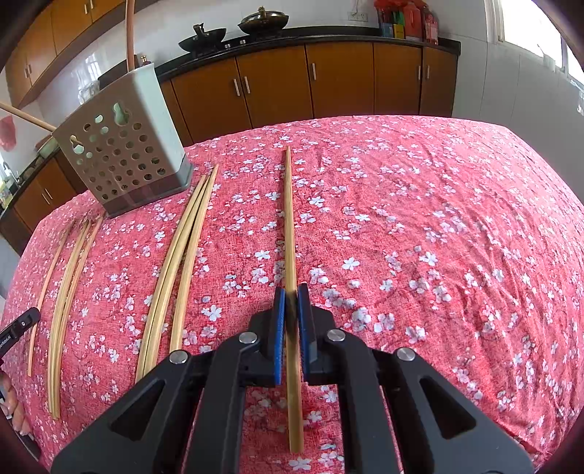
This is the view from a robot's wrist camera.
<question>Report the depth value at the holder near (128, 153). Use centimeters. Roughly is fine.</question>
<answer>The holder near (128, 153) lies at roughly 17 centimeters from the camera.</answer>
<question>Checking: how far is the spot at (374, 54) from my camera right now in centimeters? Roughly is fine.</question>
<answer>The range from the camera to the spot at (374, 54) is 92 centimeters.</answer>
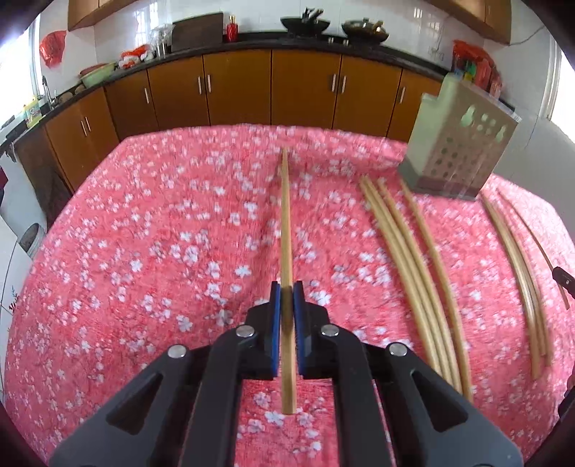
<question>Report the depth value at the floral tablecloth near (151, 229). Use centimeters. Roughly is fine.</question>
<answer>The floral tablecloth near (151, 229) lies at roughly 17 centimeters from the camera.</answer>
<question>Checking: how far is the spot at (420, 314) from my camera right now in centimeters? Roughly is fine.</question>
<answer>The range from the camera to the spot at (420, 314) is 13 centimeters.</answer>
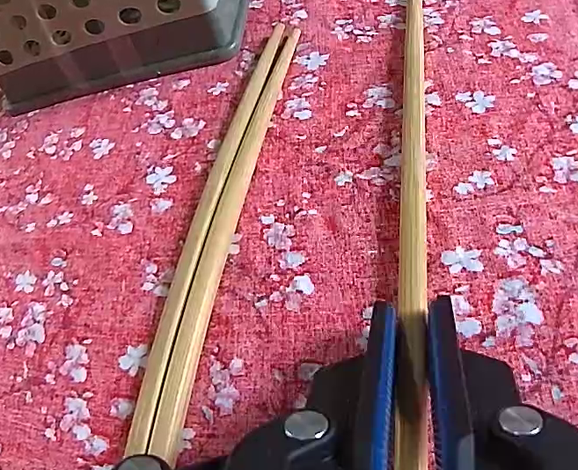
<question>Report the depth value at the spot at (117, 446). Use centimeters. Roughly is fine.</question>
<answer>The spot at (117, 446) lies at roughly 13 centimeters from the camera.</answer>
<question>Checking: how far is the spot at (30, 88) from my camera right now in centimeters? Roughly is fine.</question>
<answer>The range from the camera to the spot at (30, 88) is 23 centimeters.</answer>
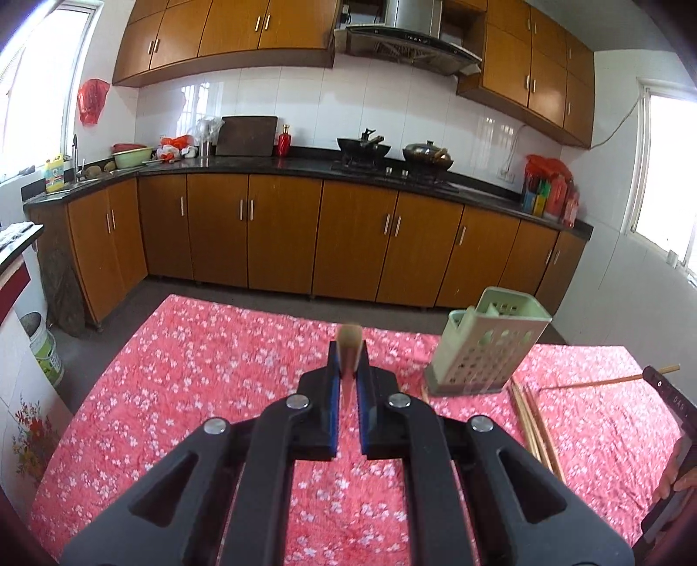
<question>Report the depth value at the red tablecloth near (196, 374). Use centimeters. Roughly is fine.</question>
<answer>The red tablecloth near (196, 374) lies at roughly 29 centimeters from the camera.</answer>
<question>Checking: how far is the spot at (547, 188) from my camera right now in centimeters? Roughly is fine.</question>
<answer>The range from the camera to the spot at (547, 188) is 150 centimeters.</answer>
